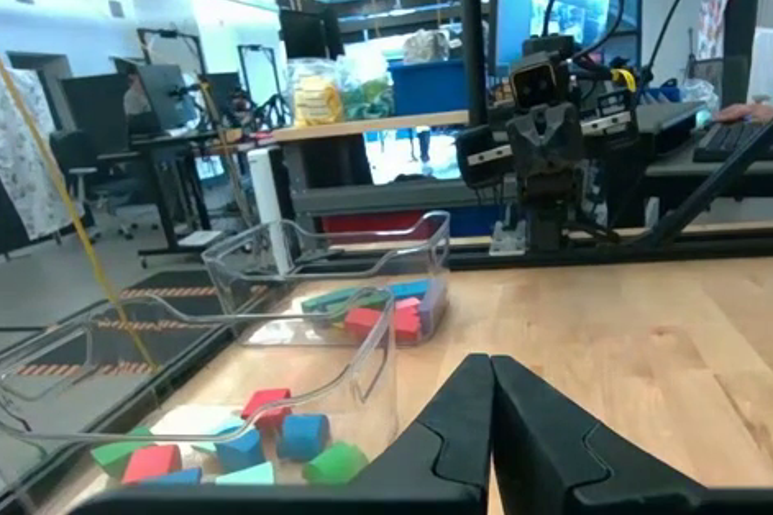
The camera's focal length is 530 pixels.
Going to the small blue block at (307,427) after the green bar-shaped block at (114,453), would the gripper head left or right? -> right
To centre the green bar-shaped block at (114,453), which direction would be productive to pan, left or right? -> left
